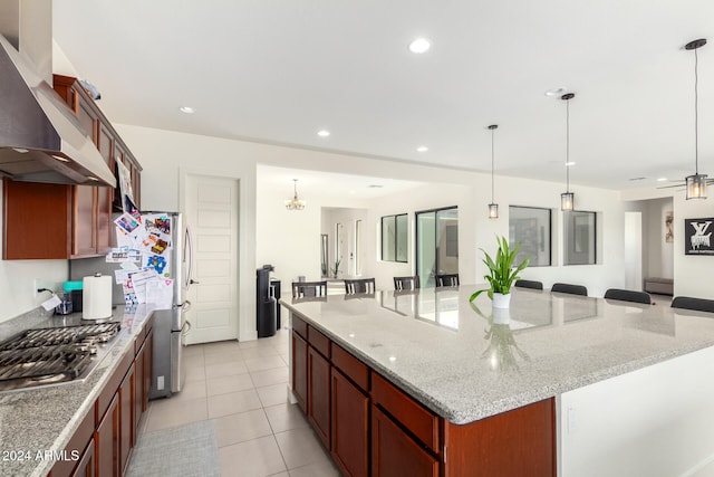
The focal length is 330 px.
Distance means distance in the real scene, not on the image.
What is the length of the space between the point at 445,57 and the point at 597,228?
8.13 meters

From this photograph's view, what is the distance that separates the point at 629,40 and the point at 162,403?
459 centimetres

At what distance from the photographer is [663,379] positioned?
1757mm

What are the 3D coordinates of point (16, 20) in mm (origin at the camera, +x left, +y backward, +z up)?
(1356, -1308, 865)

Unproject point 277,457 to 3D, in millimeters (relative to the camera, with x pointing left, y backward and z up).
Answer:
(526, -2168, -1442)

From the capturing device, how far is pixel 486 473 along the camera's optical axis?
47.1 inches

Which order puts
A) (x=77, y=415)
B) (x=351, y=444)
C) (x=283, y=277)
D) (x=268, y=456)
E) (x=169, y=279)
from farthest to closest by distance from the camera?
1. (x=283, y=277)
2. (x=169, y=279)
3. (x=268, y=456)
4. (x=351, y=444)
5. (x=77, y=415)

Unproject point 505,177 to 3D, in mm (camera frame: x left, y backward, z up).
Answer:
(-3157, -6969, 1301)

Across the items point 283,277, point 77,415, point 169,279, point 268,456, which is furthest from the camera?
point 283,277

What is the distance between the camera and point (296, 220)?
8.85 m

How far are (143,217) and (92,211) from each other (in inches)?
23.7

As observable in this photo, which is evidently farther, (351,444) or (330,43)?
(330,43)

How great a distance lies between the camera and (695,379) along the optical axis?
192 centimetres

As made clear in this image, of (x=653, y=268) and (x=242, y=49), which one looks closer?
(x=242, y=49)

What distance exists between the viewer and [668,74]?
2717mm

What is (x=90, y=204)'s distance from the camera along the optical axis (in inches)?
87.0

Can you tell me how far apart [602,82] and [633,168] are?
14.2 feet

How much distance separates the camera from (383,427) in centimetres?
145

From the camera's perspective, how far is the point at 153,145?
13.6 feet

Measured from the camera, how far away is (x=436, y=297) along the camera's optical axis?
3199mm

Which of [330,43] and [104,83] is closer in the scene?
[330,43]

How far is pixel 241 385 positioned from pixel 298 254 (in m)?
5.73

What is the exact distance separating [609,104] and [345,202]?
6.93 metres
